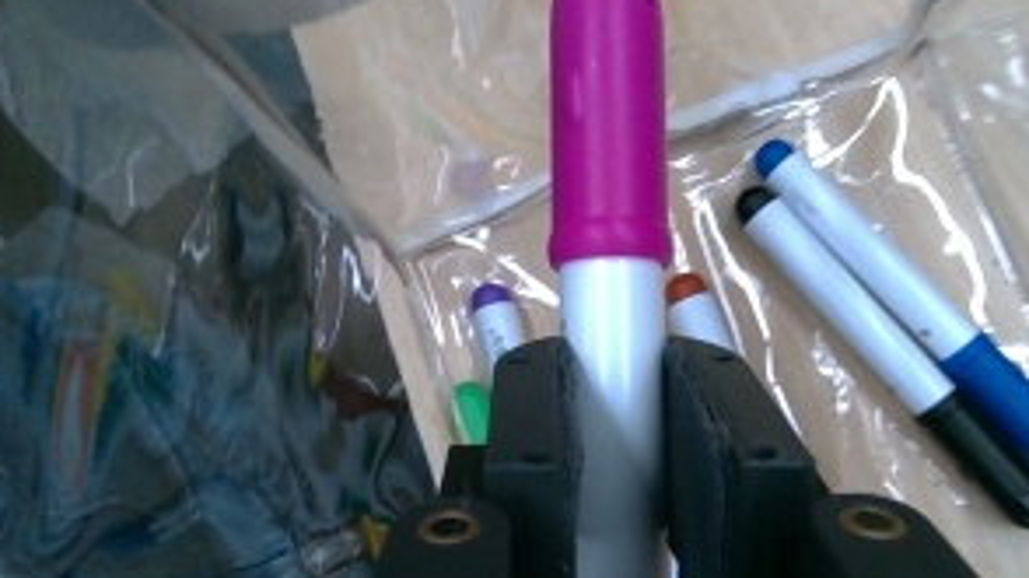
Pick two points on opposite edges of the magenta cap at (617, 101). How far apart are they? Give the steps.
Actual size ≈ 1.7 cm
Edges: (549, 104), (661, 100)
Apparent size = √((661 − 549)² + (104 − 100)²) = 112 px
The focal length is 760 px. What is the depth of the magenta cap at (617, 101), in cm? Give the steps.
Distance = focal length × actual size ÷ apparent size = 760 × 1.7 ÷ 112 = 11.5 cm
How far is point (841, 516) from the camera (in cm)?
7.1
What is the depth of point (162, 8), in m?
0.116
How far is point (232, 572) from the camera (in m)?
0.282
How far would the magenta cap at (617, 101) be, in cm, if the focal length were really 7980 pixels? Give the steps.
Distance = focal length × actual size ÷ apparent size = 7980 × 1.7 ÷ 112 = 121.1 cm
